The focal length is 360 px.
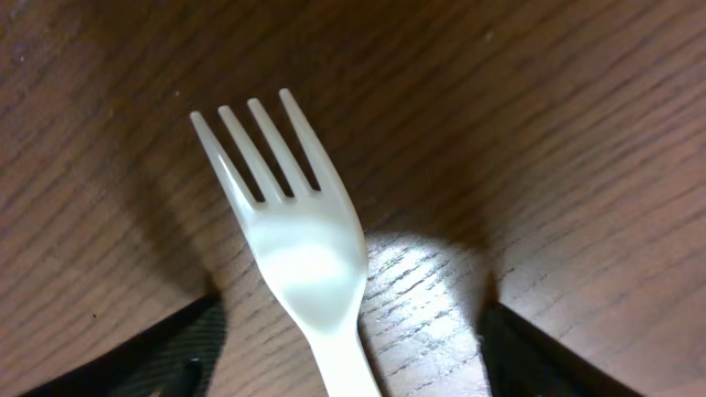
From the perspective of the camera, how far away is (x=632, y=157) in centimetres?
7.3

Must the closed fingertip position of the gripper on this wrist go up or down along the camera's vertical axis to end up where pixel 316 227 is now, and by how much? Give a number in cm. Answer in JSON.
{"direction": "up", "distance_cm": 2.8}

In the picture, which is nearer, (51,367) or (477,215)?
(477,215)

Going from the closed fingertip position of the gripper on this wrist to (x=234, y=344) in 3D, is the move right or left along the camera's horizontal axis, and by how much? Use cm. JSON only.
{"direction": "left", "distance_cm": 3.2}

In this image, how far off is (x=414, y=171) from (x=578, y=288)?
0.176 ft

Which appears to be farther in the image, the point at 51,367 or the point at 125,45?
the point at 51,367

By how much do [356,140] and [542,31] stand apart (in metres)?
0.039

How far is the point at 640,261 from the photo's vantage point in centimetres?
8.5

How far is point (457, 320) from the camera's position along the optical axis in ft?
0.310

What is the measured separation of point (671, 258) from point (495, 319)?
44 mm

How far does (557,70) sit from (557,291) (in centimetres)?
5.5

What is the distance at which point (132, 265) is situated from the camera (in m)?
0.089

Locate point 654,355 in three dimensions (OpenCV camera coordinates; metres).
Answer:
(0.085, 0.044, 0.099)

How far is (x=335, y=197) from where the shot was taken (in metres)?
0.077

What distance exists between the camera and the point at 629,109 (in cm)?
6.9

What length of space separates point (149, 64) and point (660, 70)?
0.096 meters

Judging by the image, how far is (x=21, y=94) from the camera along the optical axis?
0.071 metres

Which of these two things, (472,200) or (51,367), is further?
(51,367)

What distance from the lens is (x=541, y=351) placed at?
0.225ft

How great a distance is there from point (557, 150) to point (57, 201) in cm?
11.0

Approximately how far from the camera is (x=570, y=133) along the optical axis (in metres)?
0.072

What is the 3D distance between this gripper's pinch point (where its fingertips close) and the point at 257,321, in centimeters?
2.5

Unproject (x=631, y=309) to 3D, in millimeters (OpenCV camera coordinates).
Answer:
(73, 29, 91)

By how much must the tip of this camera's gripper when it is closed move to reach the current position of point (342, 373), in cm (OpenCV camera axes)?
(-0.2, 1.5, 0.5)

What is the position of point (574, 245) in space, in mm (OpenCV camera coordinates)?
(53, 11, 83)
